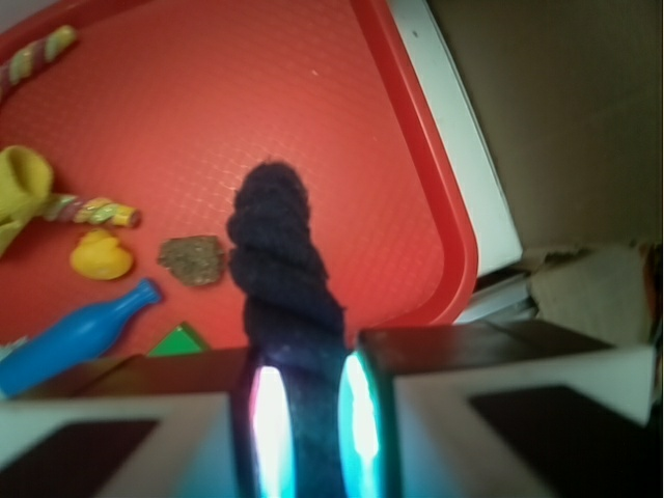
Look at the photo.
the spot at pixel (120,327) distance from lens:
0.212 meters
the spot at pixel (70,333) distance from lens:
0.197 meters
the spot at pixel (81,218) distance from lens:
0.207 meters
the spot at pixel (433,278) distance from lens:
0.244 meters
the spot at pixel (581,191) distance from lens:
0.197 meters
